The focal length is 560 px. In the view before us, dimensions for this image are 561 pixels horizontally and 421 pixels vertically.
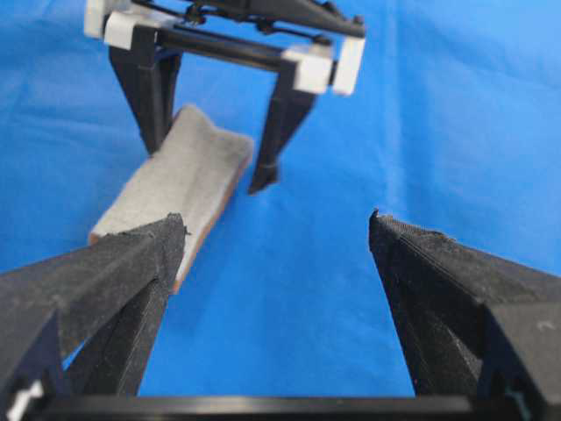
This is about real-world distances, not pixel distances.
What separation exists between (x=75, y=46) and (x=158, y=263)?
322 millimetres

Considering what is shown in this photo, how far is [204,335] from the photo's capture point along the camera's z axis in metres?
0.31

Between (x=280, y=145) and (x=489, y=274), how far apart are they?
187 mm

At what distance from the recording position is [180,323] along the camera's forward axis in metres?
0.32

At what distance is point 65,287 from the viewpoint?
10.2 cm

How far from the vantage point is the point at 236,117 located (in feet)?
1.29

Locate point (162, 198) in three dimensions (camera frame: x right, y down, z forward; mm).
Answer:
(-59, -4, 307)

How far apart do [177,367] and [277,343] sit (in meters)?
0.06

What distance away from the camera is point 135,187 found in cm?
30.8

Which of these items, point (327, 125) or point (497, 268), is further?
point (327, 125)

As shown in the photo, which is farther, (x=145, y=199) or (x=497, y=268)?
(x=145, y=199)

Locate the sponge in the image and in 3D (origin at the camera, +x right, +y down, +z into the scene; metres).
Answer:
(175, 184), at (-0.053, -0.012, 0.312)

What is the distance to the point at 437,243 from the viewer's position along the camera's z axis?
12.9 centimetres

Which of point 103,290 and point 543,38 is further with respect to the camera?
point 543,38

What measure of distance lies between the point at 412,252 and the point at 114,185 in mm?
268

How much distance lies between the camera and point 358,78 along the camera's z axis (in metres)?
0.42

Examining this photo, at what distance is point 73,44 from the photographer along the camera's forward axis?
0.41 m

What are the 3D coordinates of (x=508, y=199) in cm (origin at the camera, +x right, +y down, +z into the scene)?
(16.0, -0.5, 37.3)
